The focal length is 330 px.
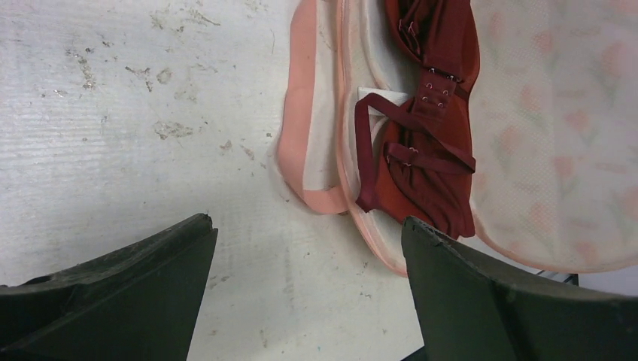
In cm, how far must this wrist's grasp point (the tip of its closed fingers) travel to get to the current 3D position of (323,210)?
11.1

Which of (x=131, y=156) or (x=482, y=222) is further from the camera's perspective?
(x=482, y=222)

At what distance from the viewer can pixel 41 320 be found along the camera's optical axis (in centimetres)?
5.7

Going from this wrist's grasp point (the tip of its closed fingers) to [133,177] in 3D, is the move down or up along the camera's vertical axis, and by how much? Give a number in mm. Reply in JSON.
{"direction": "up", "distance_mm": 21}

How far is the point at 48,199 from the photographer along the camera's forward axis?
0.161 m

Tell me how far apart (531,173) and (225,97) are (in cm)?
29.4

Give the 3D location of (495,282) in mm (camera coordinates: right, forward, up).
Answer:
(40, 73, -22)

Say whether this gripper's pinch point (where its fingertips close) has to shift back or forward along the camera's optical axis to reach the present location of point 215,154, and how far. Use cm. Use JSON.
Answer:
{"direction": "forward", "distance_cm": 6.3}

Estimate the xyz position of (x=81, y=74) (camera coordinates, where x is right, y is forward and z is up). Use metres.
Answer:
(-0.124, 0.170, 0.058)

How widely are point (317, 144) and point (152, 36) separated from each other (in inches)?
5.23

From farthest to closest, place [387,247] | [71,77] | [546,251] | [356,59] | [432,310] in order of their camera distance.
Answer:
[546,251]
[356,59]
[387,247]
[71,77]
[432,310]

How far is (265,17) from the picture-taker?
0.235 m

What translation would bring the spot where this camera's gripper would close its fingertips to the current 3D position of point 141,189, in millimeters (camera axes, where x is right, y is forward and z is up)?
(-96, 37, 14)

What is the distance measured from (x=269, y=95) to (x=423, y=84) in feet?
0.441

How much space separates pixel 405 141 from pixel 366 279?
0.416 ft

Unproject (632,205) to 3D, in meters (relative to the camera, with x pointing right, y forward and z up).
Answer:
(0.268, 0.274, -0.018)

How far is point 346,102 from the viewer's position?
0.880 feet

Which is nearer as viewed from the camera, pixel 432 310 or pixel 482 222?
pixel 432 310

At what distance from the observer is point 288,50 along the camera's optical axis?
246 mm

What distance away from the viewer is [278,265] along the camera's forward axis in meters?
0.239

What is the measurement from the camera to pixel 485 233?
34.6 cm

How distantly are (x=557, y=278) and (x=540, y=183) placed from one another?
380 millimetres

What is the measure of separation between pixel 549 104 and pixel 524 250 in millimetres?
145

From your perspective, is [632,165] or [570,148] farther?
[570,148]

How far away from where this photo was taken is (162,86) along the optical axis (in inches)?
7.61

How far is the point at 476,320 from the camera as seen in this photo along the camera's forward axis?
0.077 meters

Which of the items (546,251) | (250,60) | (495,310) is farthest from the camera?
(546,251)
